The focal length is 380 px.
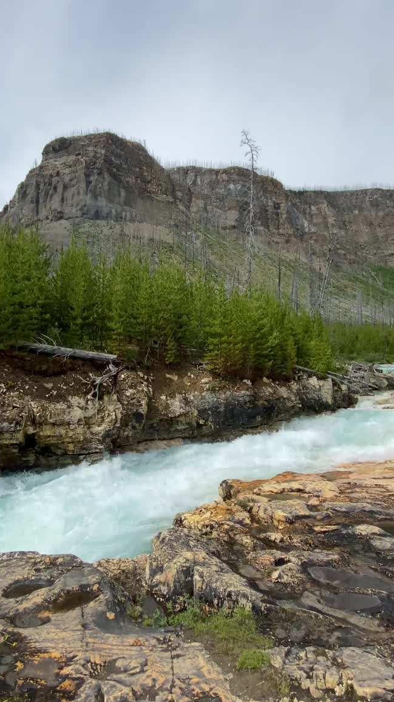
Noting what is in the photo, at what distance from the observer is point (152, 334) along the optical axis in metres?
21.2

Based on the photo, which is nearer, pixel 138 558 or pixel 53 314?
pixel 138 558

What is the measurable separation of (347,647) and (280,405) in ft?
60.8

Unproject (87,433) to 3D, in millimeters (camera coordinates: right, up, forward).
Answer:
(-4773, -3597, 16726)

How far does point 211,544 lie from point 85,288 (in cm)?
1518

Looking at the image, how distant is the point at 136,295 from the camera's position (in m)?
21.7

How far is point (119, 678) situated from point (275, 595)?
9.41 ft

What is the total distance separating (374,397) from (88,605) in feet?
91.6

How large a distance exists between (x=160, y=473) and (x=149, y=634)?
10563 mm

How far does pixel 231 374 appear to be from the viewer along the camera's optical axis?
22578 millimetres

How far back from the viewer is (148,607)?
657 centimetres

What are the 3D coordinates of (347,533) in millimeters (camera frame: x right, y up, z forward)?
(3401, -4124, 8564)

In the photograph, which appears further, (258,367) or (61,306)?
(258,367)

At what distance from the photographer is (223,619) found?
5.68 m

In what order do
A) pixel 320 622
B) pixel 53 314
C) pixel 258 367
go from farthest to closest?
pixel 258 367
pixel 53 314
pixel 320 622

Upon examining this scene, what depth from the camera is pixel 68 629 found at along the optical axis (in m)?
5.39

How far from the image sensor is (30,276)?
18.0 m

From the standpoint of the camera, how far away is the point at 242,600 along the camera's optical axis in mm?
6027

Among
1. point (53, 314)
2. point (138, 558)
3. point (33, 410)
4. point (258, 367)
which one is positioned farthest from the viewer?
point (258, 367)

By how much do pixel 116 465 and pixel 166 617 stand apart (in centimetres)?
1069

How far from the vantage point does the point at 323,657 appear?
15.6 ft

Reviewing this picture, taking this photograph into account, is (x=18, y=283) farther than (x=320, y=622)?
Yes

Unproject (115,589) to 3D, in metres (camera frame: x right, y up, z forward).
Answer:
(-1.41, -4.13, 6.67)
